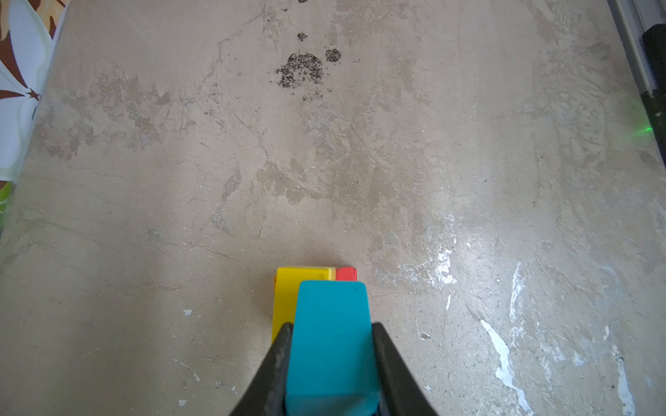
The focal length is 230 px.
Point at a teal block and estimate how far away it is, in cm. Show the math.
Location: (331, 374)
Opposite edges: (291, 348), (373, 348)
Span in pixels = 373 - 291 = 82 px
True span ≈ 2.9 cm
Distance = focal length * true span / span in pixels = 230 * 2.9 / 82 = 8.1 cm
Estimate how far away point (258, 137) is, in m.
0.265
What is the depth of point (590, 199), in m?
0.228
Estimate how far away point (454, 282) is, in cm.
21.9
